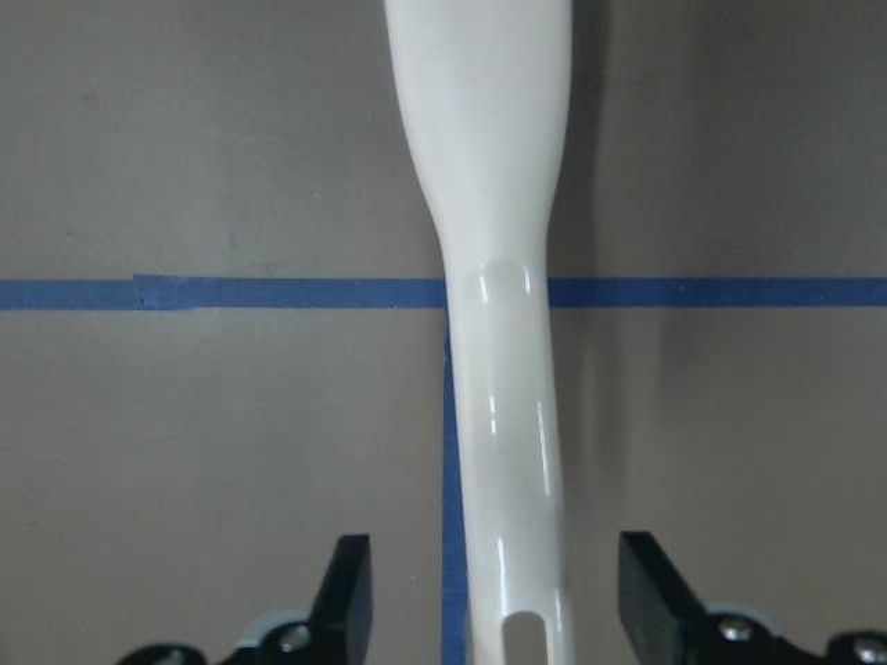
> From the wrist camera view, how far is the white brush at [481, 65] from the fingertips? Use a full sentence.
The gap between the jaw tips and the white brush at [481, 65] is about 4.6 in.
